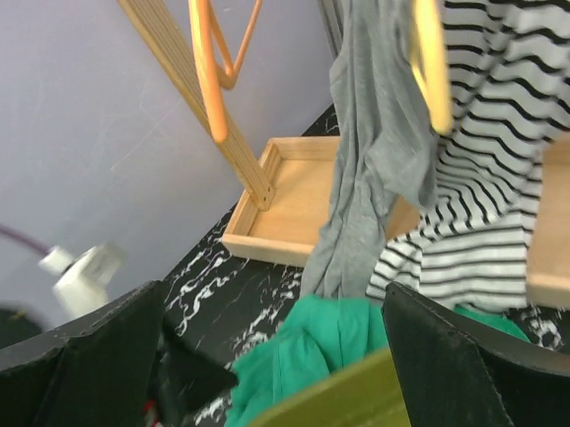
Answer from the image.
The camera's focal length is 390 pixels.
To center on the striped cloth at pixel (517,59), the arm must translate right.
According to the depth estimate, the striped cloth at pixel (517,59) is 0.259 m from the camera.
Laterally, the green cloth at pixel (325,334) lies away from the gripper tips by 0.064 m right.
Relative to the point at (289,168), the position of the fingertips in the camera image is lower.
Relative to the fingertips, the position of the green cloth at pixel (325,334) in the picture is lower.
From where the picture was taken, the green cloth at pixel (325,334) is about 0.464 m away.
